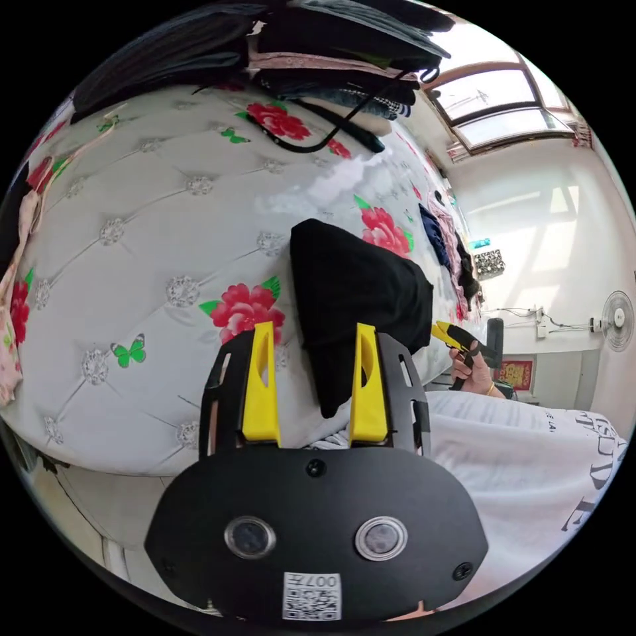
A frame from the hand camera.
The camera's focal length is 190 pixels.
Of point (161, 322) and point (345, 375), which one is farther from the camera? Reply in plain English.
Answer: Point (345, 375) is further.
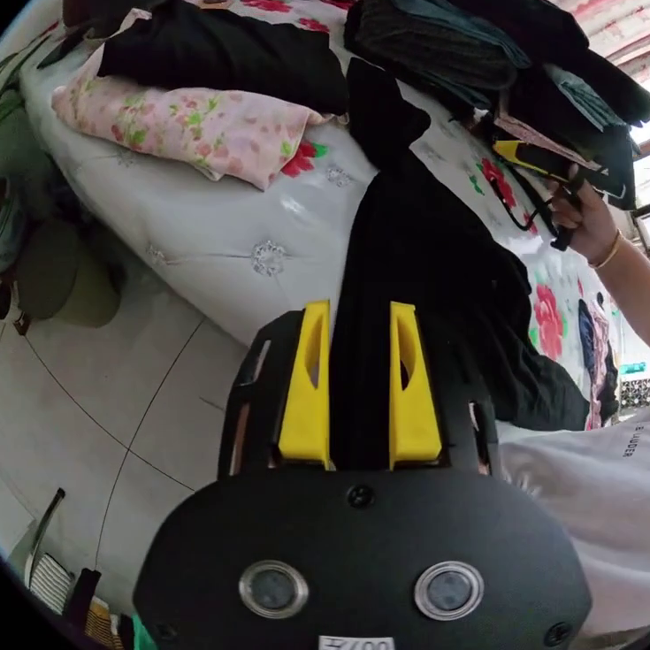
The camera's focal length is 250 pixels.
Of point (561, 126) and point (285, 412), which one is farther from the camera? Reply in plain English.
Answer: Point (561, 126) is further.
